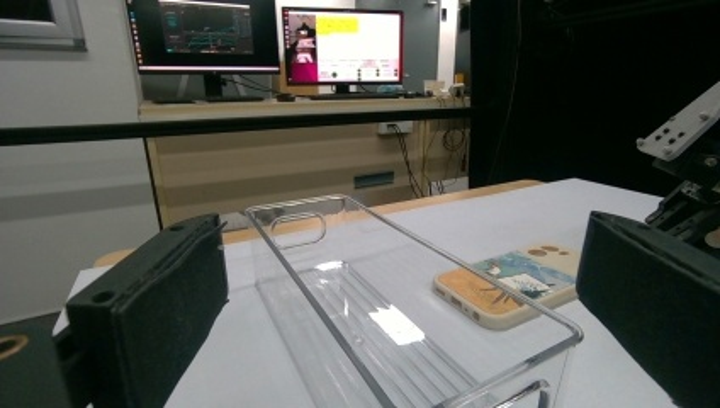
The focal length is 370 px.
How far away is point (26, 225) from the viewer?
115.0 centimetres

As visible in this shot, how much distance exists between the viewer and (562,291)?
0.312 meters

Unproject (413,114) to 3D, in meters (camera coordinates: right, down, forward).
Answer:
(0.195, -0.330, 1.370)

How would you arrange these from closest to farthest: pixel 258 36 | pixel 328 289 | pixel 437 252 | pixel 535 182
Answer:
pixel 437 252 → pixel 328 289 → pixel 535 182 → pixel 258 36

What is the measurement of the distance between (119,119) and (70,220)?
368mm

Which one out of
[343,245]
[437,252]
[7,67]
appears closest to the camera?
[437,252]

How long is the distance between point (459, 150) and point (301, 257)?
1745 mm

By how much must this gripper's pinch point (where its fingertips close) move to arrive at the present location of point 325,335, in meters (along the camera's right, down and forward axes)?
(-0.029, 0.064, 0.087)

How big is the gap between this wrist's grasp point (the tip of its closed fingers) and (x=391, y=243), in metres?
0.195

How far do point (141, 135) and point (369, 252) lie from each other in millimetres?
917

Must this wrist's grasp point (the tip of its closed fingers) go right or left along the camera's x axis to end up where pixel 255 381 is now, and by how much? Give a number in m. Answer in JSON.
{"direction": "left", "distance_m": 0.080}

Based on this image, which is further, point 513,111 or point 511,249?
point 513,111

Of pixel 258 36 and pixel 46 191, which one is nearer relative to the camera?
pixel 46 191

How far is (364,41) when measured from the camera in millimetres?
1873

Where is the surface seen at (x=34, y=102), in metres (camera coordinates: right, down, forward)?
(-0.971, -0.299, 1.087)

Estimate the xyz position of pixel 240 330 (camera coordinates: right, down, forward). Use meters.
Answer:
(-0.097, 0.102, 0.296)

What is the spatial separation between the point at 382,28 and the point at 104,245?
1.565 metres

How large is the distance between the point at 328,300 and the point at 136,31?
65.88 inches

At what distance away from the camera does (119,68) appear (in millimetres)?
1158

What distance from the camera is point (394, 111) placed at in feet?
4.371

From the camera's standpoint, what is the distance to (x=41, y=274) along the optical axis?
1199 millimetres

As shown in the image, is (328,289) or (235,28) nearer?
(328,289)

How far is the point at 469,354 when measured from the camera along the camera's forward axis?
9.64 inches

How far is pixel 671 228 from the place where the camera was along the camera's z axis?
0.317 m

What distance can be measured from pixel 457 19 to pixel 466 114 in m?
3.746

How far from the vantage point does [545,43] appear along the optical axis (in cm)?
149.6

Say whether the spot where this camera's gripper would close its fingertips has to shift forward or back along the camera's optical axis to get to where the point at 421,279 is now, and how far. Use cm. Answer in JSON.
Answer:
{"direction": "forward", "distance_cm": 15.8}
